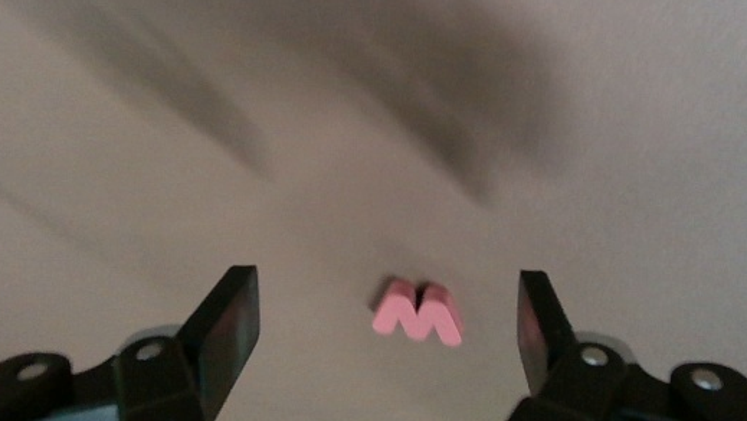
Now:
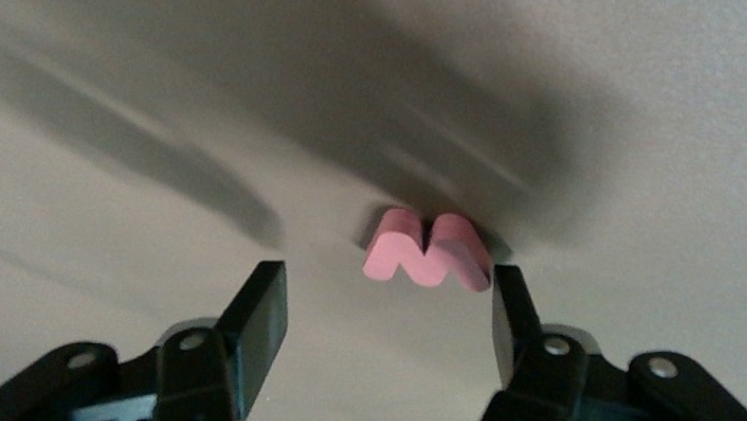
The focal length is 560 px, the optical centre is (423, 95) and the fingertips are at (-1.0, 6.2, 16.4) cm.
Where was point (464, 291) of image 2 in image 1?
[441, 346]
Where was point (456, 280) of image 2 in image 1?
[438, 335]
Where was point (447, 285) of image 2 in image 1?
[429, 341]
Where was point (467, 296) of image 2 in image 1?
[443, 349]
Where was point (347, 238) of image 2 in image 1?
[364, 303]
